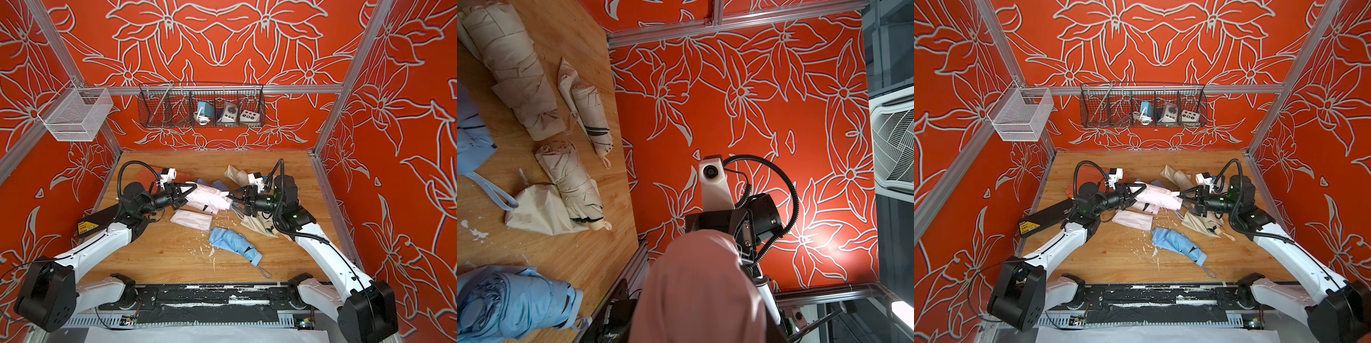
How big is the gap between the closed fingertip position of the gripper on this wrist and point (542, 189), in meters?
0.31

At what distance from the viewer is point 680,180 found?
0.77 m

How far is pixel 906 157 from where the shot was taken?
146.6 centimetres

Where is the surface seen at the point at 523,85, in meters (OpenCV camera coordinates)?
(-0.234, -0.117, 0.300)

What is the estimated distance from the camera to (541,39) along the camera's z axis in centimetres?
39.3

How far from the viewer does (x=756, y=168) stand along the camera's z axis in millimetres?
728

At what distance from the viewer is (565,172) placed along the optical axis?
1.159 ft

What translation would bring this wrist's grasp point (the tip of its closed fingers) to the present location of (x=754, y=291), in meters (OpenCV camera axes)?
(0.024, 0.007, -0.004)

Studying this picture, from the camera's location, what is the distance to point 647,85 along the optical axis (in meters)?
0.75

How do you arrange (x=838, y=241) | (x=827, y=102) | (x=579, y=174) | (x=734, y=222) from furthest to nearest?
(x=838, y=241) → (x=827, y=102) → (x=579, y=174) → (x=734, y=222)

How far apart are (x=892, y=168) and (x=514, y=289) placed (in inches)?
98.65

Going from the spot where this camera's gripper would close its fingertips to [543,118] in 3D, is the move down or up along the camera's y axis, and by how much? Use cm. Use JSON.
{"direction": "up", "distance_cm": 12.7}

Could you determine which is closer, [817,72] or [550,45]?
[550,45]

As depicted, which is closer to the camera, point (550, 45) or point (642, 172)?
point (550, 45)

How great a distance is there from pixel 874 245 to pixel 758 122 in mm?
650

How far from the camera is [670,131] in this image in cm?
76.0

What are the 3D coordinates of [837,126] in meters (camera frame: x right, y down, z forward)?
(0.580, -0.160, 0.673)

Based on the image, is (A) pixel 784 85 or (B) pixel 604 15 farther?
(A) pixel 784 85

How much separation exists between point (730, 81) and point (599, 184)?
0.56 m

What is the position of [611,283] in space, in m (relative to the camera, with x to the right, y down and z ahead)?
(-0.190, 0.274, 0.533)

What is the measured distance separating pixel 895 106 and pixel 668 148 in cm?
209.8

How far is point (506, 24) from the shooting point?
0.899ft

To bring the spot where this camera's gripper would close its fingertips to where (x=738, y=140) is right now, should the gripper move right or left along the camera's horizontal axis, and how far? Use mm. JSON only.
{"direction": "right", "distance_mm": 200}

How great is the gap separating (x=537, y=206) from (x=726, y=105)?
626mm

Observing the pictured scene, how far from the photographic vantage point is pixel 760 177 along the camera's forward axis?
72.9cm

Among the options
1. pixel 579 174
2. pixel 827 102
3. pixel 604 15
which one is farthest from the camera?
pixel 827 102

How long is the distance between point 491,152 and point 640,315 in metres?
0.29
